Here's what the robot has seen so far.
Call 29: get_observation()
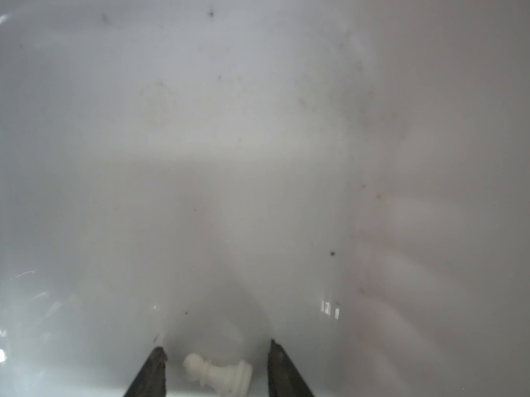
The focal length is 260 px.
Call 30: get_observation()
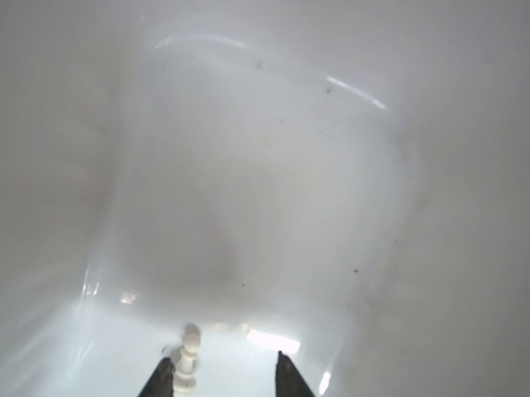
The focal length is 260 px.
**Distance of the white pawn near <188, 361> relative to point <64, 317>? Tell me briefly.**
~6.3 centimeters

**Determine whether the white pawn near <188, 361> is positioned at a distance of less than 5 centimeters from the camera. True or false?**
false

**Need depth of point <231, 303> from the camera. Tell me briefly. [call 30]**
Point <231, 303> sits about 12.7 centimeters away.

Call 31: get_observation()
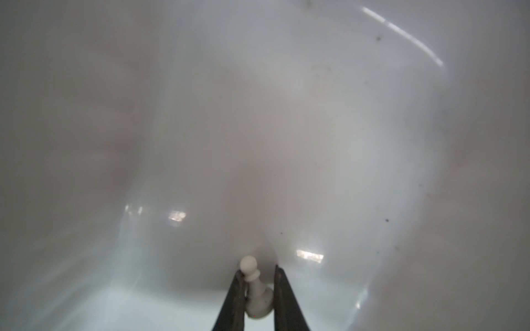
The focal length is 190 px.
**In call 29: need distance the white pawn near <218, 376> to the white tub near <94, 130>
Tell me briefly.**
Estimated: 9.4 centimeters.

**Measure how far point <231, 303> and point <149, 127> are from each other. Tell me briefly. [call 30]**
roughly 8.8 centimeters

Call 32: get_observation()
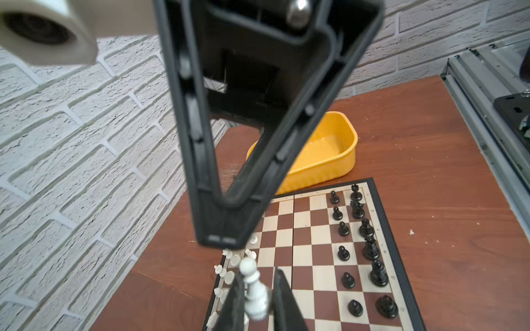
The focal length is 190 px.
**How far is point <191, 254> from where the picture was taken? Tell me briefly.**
It's about 43.4 centimeters away.

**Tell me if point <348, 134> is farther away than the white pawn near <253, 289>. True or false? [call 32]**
true

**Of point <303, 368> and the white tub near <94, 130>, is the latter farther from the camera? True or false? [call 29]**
false

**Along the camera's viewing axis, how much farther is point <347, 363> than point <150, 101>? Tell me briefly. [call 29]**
Estimated 2.1 centimeters.

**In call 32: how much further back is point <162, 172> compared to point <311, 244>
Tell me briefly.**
It's 29.0 centimeters deeper.

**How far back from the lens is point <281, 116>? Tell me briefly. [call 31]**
I'd say 8.3 centimeters.

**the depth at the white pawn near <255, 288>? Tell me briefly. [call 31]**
8.8 centimeters.

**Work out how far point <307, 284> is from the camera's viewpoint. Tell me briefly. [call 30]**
The camera is 13.3 centimeters from point <307, 284>.

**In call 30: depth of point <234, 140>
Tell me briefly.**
About 12.3 centimeters from the camera.

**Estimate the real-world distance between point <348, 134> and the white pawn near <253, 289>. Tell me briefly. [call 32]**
Roughly 39.4 centimeters.

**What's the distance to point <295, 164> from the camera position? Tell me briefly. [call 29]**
8.8 centimeters or so.

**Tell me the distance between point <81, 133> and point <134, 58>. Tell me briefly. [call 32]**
My estimate is 26.1 centimeters.

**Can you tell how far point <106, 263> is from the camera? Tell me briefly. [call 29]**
8.6 centimeters.

